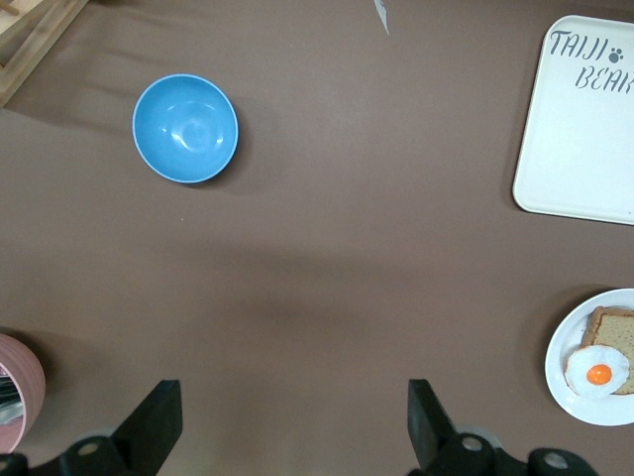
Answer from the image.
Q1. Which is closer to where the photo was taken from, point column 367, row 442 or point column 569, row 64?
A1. Point column 569, row 64, it seems.

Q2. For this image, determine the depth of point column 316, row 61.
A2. About 20.6 inches.

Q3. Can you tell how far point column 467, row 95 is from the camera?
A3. The depth is 21.0 inches.

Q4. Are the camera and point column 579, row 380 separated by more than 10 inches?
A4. yep

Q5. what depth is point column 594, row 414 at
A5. Approximately 23.6 inches.

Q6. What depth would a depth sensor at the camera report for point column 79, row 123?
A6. About 21.0 inches.

